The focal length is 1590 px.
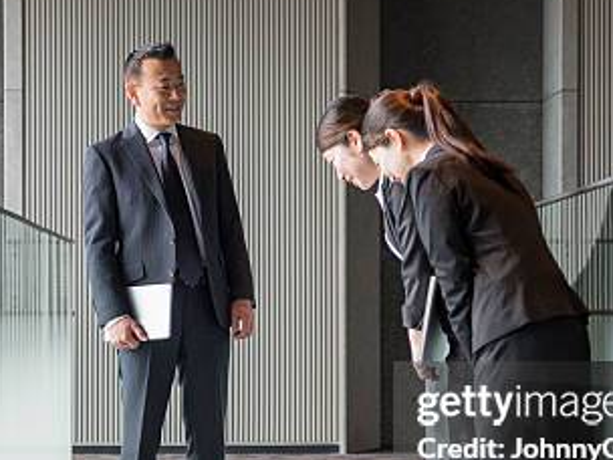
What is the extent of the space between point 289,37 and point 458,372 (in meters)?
5.19

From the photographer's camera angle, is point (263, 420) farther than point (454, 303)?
Yes

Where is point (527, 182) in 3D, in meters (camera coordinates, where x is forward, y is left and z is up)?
(8.94, -1.24, 0.27)

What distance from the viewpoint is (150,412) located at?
13.7 ft

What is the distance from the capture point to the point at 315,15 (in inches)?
333

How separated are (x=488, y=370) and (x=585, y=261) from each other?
1.52 ft

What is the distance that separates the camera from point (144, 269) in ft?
13.8

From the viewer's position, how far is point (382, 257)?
349 inches

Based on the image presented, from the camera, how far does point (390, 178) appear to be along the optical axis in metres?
3.60

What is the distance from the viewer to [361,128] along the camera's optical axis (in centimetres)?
371

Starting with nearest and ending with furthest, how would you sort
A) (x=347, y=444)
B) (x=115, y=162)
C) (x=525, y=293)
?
(x=525, y=293) → (x=115, y=162) → (x=347, y=444)

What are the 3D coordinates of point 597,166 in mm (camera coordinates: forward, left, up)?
(8502, -1554, 338)

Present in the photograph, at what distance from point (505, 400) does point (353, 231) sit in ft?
18.2

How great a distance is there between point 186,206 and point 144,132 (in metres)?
0.23

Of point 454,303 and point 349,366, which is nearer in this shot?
point 454,303

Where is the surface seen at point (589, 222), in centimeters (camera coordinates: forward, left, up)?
(340, -60, 1)

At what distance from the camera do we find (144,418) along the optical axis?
13.7 ft

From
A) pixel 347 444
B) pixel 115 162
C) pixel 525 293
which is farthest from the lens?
pixel 347 444

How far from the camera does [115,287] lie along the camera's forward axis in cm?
416

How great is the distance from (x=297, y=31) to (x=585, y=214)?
5.18m

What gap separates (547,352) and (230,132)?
559cm

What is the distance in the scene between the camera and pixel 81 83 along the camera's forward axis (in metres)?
8.51

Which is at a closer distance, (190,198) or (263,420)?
(190,198)
